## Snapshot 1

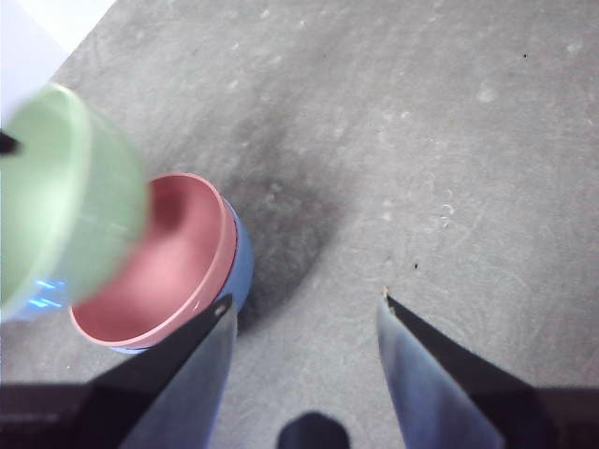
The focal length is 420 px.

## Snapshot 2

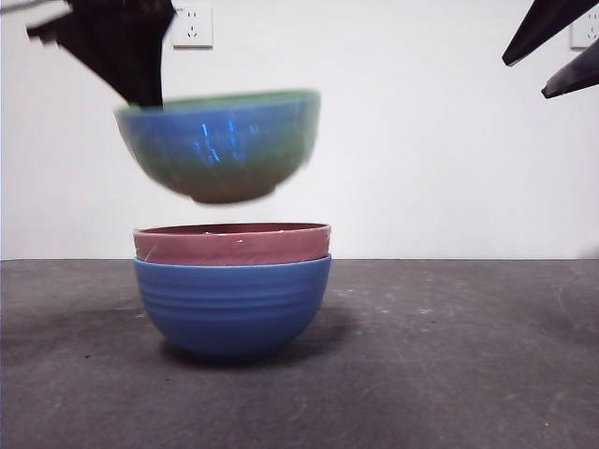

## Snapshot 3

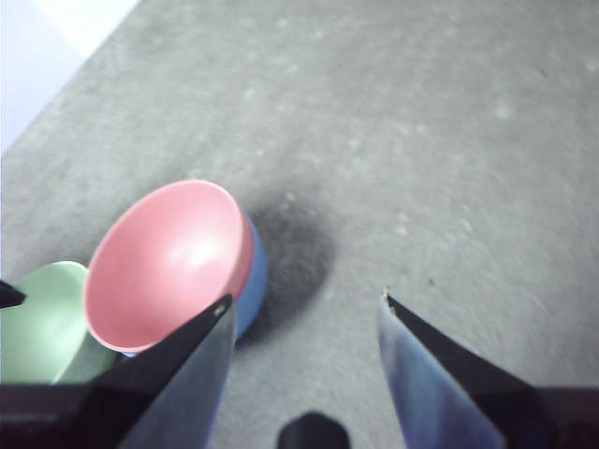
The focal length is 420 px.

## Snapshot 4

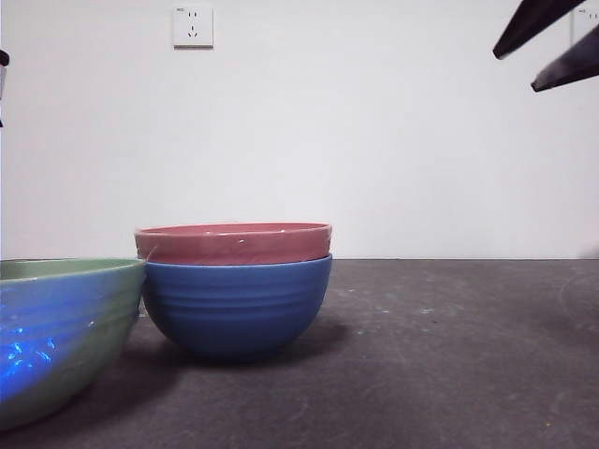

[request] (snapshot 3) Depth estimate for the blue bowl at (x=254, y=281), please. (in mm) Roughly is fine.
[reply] approx. 317 mm
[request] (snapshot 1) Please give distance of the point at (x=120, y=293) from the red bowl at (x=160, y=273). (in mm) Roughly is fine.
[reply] approx. 40 mm
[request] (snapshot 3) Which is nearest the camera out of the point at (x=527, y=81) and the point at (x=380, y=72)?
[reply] the point at (x=527, y=81)
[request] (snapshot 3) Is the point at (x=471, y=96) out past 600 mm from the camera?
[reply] no
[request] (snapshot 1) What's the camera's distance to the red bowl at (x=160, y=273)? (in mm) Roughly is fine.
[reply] approx. 387 mm
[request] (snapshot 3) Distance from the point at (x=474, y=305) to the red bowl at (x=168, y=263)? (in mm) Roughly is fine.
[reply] approx. 267 mm
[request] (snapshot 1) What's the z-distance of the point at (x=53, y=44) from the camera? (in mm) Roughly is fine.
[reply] approx. 769 mm
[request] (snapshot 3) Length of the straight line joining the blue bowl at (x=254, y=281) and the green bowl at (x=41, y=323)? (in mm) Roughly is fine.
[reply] approx. 279 mm
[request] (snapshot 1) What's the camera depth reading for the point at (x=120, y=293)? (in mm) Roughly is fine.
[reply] approx. 358 mm
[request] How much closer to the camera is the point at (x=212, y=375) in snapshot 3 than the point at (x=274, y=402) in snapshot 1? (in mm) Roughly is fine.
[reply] 226 mm
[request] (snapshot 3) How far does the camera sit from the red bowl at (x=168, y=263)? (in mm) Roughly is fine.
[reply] approx. 394 mm
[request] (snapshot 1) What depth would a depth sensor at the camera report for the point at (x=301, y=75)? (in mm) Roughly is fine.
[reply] approx. 513 mm
